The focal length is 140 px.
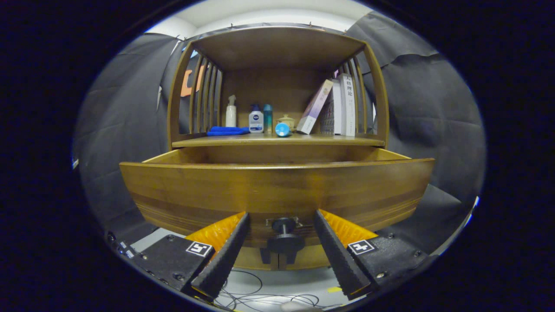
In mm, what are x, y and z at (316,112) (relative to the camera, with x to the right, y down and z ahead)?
(113, -171, 418)

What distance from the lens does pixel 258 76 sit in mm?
546

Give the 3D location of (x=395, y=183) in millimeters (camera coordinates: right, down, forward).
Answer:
(163, 42, 145)

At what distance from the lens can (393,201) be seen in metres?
0.156

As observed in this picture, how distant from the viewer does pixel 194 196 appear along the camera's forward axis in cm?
13.7

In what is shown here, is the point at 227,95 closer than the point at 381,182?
No

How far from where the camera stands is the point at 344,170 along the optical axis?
0.133 m

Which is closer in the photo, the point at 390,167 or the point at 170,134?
the point at 390,167

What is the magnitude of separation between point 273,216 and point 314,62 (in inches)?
24.79

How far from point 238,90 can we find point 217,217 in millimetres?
628

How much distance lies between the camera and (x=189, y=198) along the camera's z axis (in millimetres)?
137

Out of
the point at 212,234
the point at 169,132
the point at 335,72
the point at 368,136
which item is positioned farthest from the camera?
the point at 335,72

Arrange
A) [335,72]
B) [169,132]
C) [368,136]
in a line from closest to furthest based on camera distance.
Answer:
[169,132], [368,136], [335,72]

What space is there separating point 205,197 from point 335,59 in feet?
2.068

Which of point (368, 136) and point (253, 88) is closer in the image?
point (368, 136)

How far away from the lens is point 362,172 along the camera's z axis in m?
0.135

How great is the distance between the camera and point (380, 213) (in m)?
0.161

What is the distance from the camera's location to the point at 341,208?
5.88 inches

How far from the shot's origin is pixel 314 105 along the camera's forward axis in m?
0.414

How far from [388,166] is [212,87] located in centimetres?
65.9

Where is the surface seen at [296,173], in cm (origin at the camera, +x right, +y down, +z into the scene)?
(1.4, 1.7, 13.1)

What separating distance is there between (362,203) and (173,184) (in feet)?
0.789

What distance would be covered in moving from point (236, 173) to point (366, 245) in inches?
5.18
